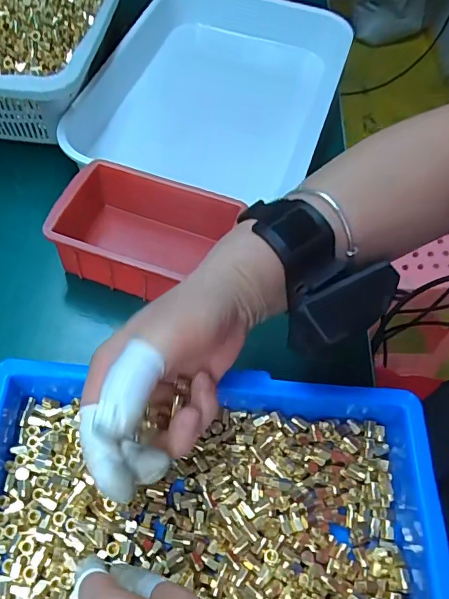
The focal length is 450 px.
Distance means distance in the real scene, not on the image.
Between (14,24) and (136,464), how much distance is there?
0.436 m

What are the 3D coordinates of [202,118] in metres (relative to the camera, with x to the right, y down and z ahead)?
(-0.039, -0.274, 0.725)

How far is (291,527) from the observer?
0.937 feet

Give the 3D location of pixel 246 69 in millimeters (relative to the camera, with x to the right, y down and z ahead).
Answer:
(25, -308, 655)

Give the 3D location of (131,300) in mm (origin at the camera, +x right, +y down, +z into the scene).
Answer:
(-80, 2, 381)

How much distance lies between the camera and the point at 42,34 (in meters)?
0.442

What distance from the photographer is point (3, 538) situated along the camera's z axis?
0.256m

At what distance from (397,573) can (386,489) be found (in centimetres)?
5.0

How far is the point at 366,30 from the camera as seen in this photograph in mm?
2058

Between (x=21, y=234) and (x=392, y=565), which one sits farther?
(x=21, y=234)

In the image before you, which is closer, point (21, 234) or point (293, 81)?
point (21, 234)

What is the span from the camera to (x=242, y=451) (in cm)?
30.6

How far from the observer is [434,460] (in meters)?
0.293

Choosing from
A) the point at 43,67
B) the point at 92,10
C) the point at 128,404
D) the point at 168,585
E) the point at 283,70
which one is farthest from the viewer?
the point at 283,70

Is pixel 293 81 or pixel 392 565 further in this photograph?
pixel 293 81

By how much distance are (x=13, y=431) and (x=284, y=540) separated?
19.6 cm

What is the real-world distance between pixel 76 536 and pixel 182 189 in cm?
28.0

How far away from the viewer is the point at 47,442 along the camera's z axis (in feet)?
0.954

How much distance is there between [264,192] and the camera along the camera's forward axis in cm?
84.4

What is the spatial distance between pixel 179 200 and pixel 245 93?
367 mm

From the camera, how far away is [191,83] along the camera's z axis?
2.203ft

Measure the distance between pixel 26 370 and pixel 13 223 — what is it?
0.234 m

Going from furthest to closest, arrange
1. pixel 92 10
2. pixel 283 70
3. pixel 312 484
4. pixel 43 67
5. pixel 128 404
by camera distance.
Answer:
pixel 283 70 > pixel 92 10 > pixel 43 67 > pixel 312 484 > pixel 128 404
